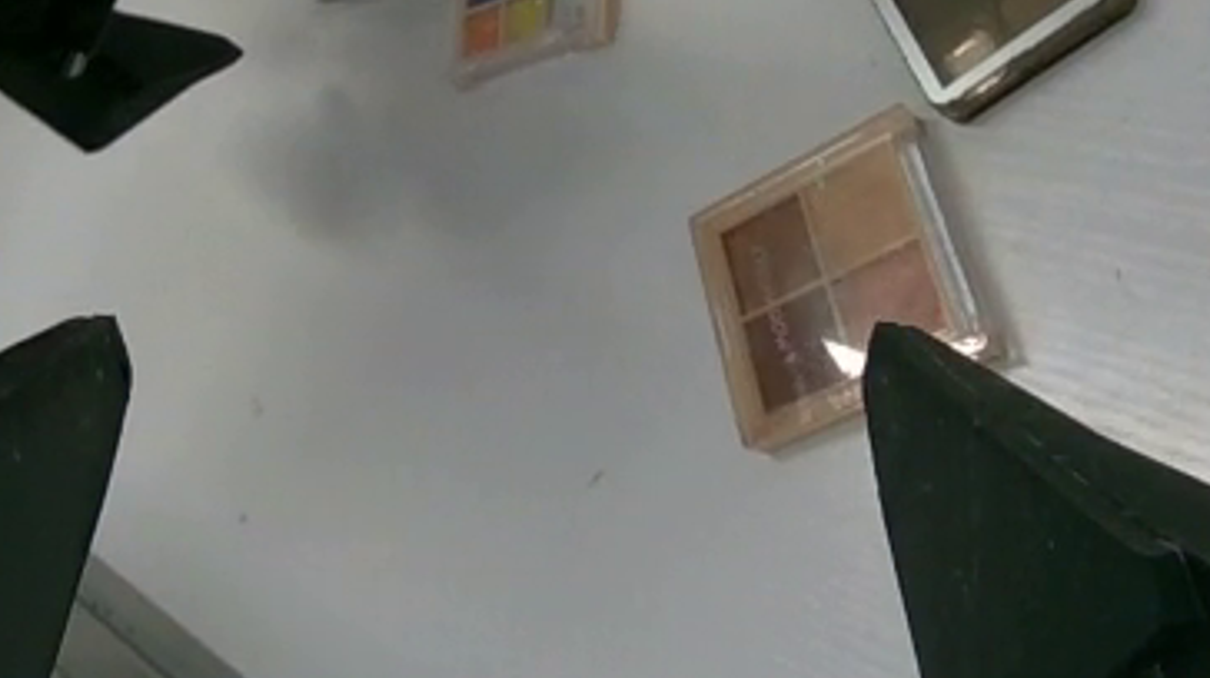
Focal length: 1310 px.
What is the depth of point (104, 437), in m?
0.145
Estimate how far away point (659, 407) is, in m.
0.357
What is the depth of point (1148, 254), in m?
0.281
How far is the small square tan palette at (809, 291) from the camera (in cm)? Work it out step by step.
Real size ≈ 6.7 cm
Edge pixels: (714, 334), (948, 229)
Size in the image = √((948 - 714)² + (334 - 229)²) = 256 px
Distance from the camera = focal length · real size / size in the image = 1310 · 6.7 / 256 = 34.3 cm
